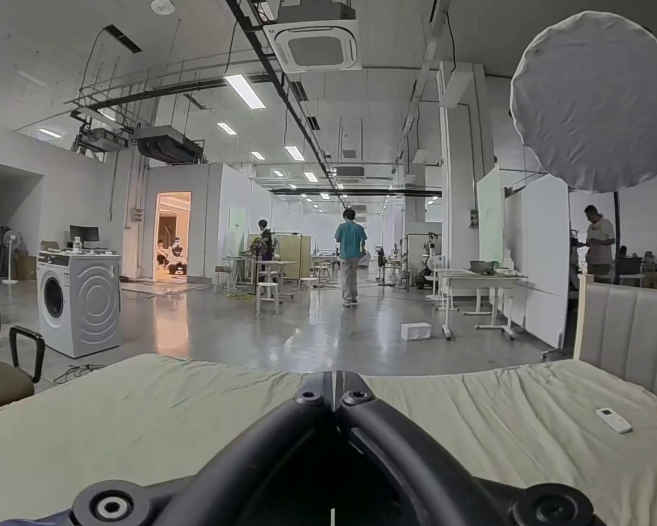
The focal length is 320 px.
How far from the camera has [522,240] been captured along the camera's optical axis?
355.7cm

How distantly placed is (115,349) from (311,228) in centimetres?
614.6

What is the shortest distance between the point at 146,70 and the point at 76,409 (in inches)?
316.60

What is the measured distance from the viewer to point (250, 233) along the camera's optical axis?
27.263 feet

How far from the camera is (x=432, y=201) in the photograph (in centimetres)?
781.2

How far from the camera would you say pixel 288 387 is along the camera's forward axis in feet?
3.547

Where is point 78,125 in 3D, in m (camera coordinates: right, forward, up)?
(-5.926, 5.624, 3.073)

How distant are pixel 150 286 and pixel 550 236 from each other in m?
7.171

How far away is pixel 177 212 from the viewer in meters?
7.449

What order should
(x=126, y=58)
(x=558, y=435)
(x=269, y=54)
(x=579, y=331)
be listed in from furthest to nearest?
(x=126, y=58) → (x=269, y=54) → (x=579, y=331) → (x=558, y=435)

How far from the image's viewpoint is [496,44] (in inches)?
189.01

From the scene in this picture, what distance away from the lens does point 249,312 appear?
16.064 feet

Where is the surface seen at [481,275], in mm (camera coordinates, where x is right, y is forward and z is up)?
(1784, 3503, -167)

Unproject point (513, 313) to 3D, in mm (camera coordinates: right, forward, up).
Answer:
(2376, 3700, -694)

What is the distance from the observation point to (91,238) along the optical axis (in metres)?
6.206

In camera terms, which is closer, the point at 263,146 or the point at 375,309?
the point at 375,309

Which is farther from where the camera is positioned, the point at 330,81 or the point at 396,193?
the point at 396,193

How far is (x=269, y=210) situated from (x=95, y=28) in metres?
6.129

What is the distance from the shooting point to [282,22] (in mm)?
2742

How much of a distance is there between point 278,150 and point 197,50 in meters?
3.509

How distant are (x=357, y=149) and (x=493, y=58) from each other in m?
4.346

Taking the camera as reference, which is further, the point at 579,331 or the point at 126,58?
the point at 126,58

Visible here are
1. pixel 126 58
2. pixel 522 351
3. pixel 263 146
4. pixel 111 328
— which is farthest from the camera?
pixel 263 146
